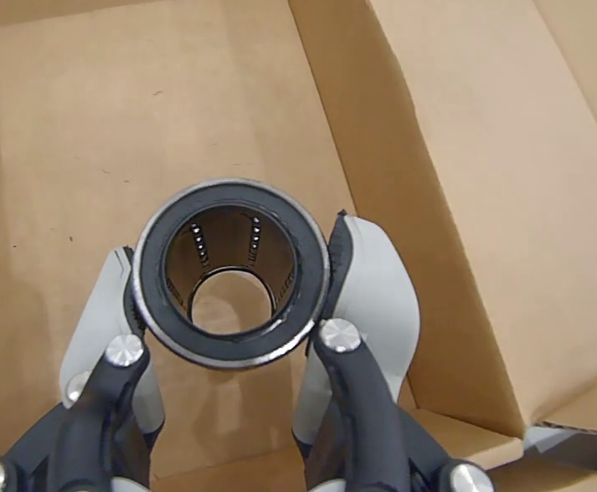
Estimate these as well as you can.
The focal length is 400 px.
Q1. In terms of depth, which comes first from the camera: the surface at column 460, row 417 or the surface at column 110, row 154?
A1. surface at column 460, row 417

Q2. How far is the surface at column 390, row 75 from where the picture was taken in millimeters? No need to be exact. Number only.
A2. 175

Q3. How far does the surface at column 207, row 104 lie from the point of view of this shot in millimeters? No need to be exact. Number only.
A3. 224

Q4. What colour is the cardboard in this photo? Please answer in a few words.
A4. Light brown

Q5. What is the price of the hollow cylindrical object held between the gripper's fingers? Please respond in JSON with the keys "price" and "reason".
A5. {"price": null, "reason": "The price cannot be determined from the photo."}

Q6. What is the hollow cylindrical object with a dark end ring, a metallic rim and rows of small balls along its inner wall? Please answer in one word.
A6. Bearing

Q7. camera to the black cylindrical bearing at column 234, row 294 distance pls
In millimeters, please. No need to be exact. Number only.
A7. 199

